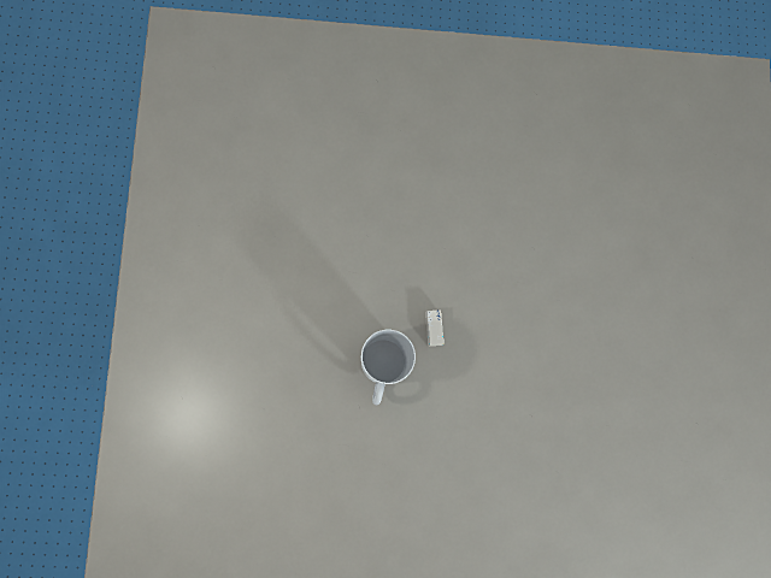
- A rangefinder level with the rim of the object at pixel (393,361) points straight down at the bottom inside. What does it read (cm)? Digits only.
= 8.9
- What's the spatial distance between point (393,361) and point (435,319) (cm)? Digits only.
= 8.7
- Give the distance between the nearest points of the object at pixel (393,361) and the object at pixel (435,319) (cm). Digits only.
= 3.7
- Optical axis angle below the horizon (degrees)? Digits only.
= 79
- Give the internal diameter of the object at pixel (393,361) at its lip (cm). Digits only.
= 7.0
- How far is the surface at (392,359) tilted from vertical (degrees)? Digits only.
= 90
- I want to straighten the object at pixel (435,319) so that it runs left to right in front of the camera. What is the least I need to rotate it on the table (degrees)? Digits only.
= 85
